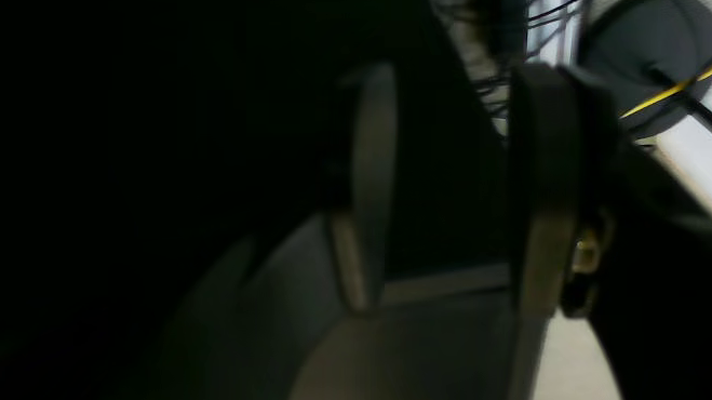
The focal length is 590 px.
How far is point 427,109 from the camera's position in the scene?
1.072 ft

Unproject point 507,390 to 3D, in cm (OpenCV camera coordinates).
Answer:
(8.0, 10.0, 31.0)

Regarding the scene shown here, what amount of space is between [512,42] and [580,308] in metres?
0.626

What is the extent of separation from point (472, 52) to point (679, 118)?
346 millimetres

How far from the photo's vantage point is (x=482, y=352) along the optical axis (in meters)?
0.287

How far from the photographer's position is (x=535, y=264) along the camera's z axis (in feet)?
0.302

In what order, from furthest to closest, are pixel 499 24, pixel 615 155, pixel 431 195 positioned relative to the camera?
pixel 499 24
pixel 431 195
pixel 615 155

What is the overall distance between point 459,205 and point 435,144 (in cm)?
4.7

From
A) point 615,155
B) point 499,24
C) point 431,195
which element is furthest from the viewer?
point 499,24

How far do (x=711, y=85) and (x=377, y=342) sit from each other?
0.775 metres

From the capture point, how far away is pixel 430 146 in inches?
11.92

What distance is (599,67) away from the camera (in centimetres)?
73.0

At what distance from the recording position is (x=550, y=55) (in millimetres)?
692

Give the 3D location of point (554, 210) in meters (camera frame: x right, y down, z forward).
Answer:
(0.030, 0.002, 0.086)

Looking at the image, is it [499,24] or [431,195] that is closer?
[431,195]

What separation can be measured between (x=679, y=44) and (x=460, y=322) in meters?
0.641

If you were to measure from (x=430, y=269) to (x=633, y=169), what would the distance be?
17.0cm

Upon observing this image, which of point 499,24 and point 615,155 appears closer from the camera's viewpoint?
point 615,155

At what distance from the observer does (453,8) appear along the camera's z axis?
665 millimetres

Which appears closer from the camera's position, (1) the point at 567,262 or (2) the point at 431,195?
(1) the point at 567,262

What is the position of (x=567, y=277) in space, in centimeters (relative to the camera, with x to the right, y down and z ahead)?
(3.5, 1.3, 9.3)

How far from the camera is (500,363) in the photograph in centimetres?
29.5

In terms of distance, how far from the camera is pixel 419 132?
311 millimetres
